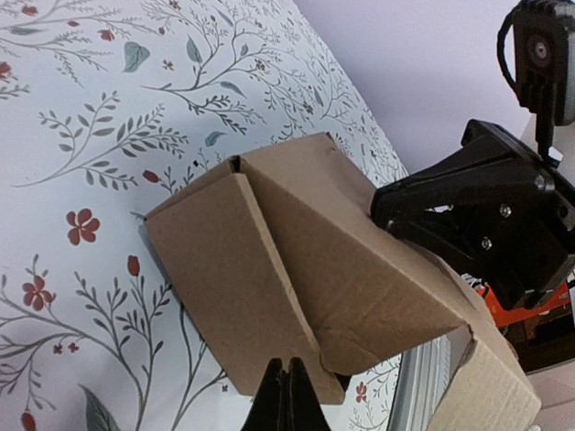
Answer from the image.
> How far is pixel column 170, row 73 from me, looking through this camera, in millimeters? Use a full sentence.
Seen from the camera, pixel column 170, row 73 lies at a depth of 189 mm.
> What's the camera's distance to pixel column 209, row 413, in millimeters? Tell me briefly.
Pixel column 209, row 413 is at a depth of 126 mm.
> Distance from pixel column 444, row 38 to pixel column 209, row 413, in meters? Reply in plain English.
Straight-line distance, pixel column 209, row 413 to pixel column 444, row 38: 0.653 m.
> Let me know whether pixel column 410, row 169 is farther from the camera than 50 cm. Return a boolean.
True
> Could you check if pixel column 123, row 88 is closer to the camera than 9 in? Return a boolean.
True
